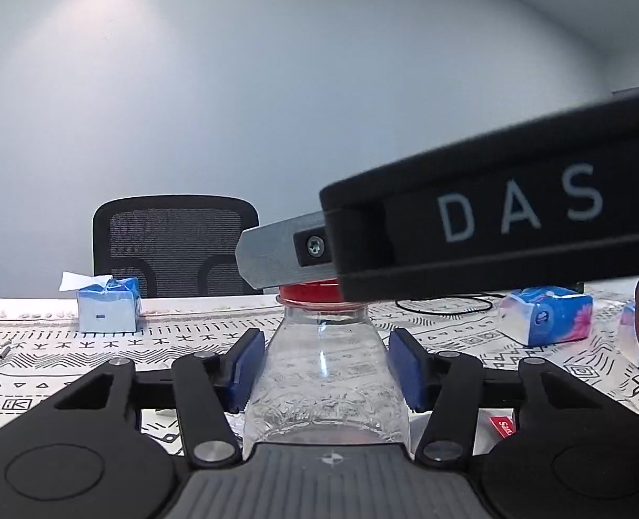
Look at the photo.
- What's nearer the camera in this picture, the spot at (506,64) or the spot at (617,82)? Reply in plain English.
- In the depth comparison of the spot at (506,64) and the spot at (617,82), the closer one is the spot at (506,64).
- Tell me how far into the scene the spot at (160,27) sits, measured from the camera. Measure in metres. Reply in plain English.
- Judging by eye, the spot at (160,27) is 1.5 metres from the camera.
- Need the camera-distance difference: the spot at (443,75) minus the spot at (63,50). Measure in metres. Reply in plain English.
- From the camera, the spot at (443,75) is more distant than the spot at (63,50) by 0.7 metres.
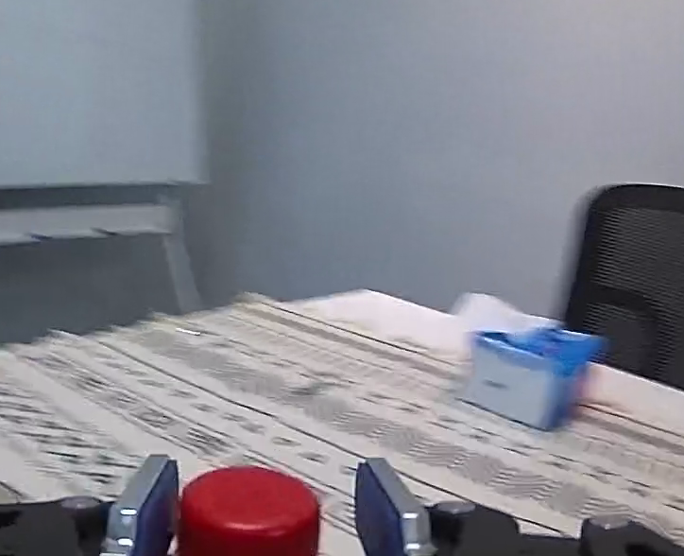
- What's nearer the camera in this picture, the spot at (205,160) or the spot at (245,514)? Reply in plain English.
- In the depth comparison of the spot at (205,160) and the spot at (245,514), the closer one is the spot at (245,514).
- Tell me how far into the scene the spot at (296,251) sits, measured from the camera. Measure in metres. Reply in plain English.
- Judging by eye, the spot at (296,251) is 2.2 metres from the camera.
- Need the camera-distance difference: the spot at (190,269) minus the spot at (547,81). Measure in metres. Reply in plain English.
- From the camera, the spot at (190,269) is more distant than the spot at (547,81) by 0.7 metres.
